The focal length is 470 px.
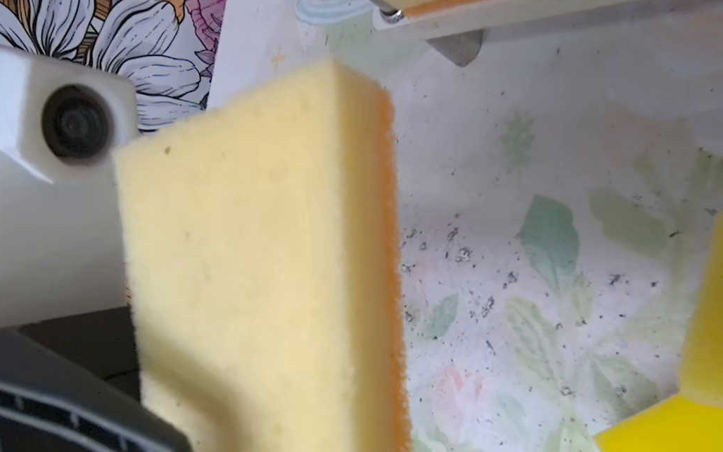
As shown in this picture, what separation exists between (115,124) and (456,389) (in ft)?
0.734

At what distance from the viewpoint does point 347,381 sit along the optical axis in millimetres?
81

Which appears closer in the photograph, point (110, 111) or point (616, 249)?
point (110, 111)

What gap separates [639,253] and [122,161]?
0.221 m

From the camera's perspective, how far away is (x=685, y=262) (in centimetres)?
21.3

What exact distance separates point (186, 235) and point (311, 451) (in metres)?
0.053

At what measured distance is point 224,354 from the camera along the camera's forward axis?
0.100m

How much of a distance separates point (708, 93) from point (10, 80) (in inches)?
10.40

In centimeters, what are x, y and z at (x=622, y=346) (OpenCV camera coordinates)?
(12.6, 5.5, 22.3)

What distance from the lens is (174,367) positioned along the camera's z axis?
11.0cm

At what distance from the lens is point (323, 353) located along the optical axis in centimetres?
8.3

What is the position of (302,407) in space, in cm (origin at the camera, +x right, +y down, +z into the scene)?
(-1.1, 3.3, 8.6)

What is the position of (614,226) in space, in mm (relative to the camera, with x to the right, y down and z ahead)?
(126, 2, 238)

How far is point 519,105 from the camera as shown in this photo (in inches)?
11.50

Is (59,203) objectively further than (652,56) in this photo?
No

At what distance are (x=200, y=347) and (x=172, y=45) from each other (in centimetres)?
60.9

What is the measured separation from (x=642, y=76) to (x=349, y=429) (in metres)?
0.238

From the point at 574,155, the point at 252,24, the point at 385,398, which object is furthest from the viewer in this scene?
the point at 252,24

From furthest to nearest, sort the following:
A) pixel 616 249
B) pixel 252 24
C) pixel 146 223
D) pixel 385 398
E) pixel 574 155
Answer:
pixel 252 24, pixel 574 155, pixel 616 249, pixel 146 223, pixel 385 398

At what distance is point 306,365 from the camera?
0.086 meters

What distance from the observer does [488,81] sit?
0.311 meters

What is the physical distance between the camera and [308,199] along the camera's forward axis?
3.42 inches
